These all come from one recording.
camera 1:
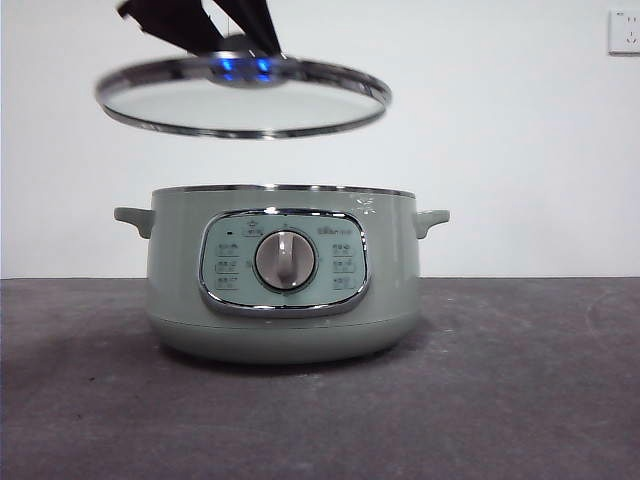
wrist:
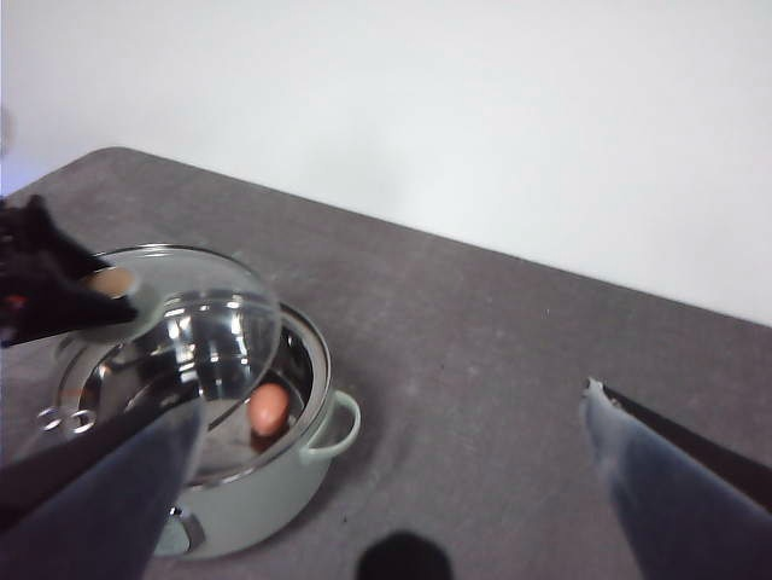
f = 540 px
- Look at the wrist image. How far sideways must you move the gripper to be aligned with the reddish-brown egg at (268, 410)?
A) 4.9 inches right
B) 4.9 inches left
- B)
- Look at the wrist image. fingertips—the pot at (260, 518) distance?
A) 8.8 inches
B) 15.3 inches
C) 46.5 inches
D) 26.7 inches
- B)
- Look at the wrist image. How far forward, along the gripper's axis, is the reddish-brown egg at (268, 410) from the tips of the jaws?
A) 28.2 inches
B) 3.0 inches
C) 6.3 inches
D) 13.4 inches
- D)
